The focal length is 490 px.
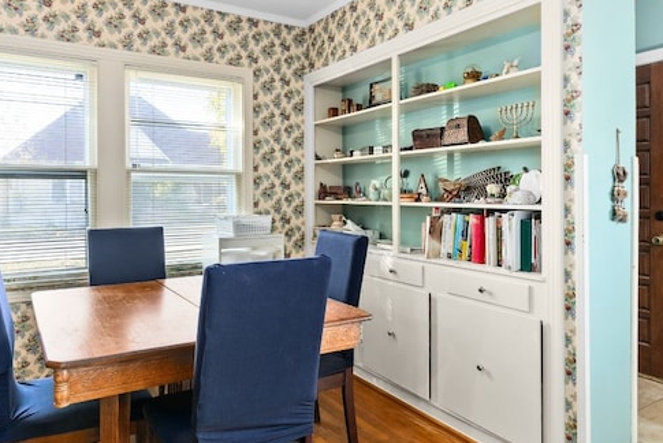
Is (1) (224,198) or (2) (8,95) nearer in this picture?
(2) (8,95)

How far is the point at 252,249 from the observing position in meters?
3.62

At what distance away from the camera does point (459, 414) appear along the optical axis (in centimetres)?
271

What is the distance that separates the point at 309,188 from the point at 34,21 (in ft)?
7.38

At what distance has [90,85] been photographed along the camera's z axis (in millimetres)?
3233

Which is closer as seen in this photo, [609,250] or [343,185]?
[609,250]

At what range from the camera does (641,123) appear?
3.49m

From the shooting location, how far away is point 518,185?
8.38 feet

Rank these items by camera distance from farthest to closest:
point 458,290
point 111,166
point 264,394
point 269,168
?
point 269,168 → point 111,166 → point 458,290 → point 264,394

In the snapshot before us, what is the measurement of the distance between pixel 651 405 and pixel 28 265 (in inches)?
156

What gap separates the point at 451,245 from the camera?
2.79 meters

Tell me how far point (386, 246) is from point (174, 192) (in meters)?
1.59

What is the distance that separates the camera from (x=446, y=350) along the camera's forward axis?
2775 millimetres

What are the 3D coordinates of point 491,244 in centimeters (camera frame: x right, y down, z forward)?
(81, 11, 255)

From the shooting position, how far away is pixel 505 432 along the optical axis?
248cm

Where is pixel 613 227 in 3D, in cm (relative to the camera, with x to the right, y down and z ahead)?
(127, 2, 229)

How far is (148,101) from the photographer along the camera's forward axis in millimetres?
3460

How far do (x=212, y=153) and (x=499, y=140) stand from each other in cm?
211

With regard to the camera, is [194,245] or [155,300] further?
[194,245]

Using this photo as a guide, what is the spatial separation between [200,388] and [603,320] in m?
1.77

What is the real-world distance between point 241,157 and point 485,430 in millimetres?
2457

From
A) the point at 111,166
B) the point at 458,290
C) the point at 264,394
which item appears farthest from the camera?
the point at 111,166

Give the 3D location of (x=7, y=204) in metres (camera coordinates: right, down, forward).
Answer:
(-2.04, -0.11, 3.02)
